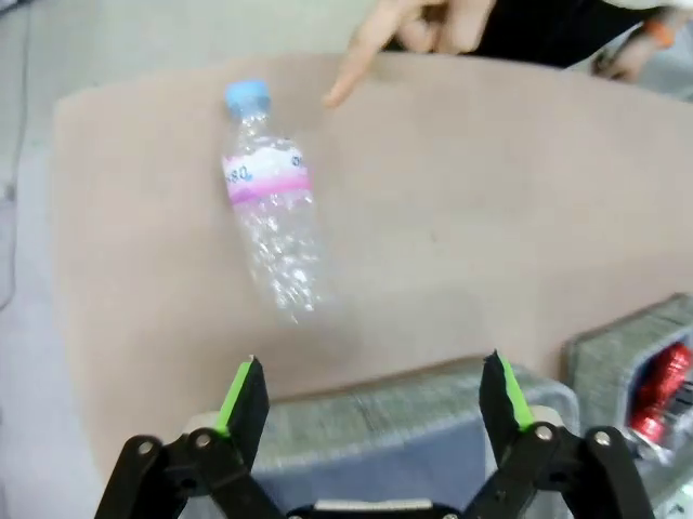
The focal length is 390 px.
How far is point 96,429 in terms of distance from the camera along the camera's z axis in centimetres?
26.0

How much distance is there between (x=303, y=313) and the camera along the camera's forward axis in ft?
0.966

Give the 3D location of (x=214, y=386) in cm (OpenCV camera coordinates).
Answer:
(-10.3, 9.3, 28.1)

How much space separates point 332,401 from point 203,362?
10.3 cm

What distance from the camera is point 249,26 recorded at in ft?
3.604

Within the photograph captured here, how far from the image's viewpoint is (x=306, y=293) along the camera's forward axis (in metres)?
0.295

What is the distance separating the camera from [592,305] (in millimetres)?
351

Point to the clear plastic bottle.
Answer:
[271,211]

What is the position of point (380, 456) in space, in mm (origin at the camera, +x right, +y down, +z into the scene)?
(26, 158, 298)

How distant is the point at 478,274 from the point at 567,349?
0.130 metres

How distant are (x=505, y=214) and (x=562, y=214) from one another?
0.072 metres

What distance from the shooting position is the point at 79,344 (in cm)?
26.1

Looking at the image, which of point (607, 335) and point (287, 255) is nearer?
point (287, 255)

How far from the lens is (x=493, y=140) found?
337 mm

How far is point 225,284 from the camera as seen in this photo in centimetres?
28.6

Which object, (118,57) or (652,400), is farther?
(118,57)

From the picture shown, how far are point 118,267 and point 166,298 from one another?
0.156ft
